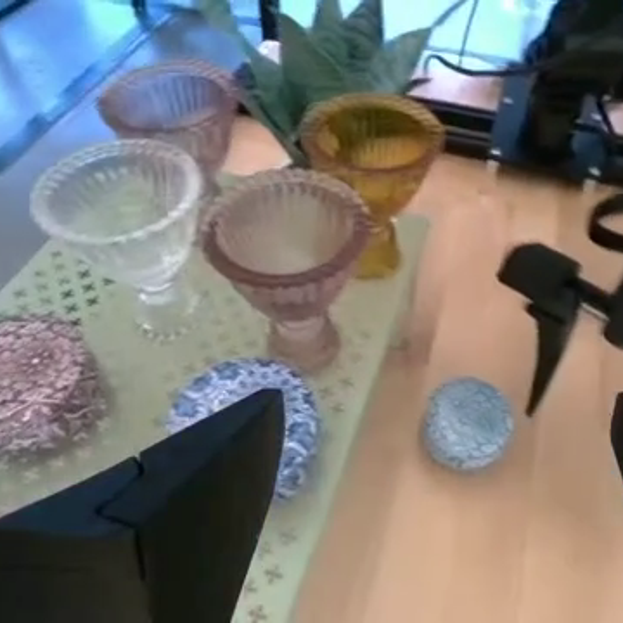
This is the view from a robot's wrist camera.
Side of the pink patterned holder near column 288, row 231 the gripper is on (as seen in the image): right
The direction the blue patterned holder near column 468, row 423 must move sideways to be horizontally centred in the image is left.
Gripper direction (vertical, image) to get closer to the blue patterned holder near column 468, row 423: down.
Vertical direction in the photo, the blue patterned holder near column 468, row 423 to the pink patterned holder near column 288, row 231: up.
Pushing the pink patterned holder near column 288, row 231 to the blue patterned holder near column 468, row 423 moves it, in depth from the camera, farther
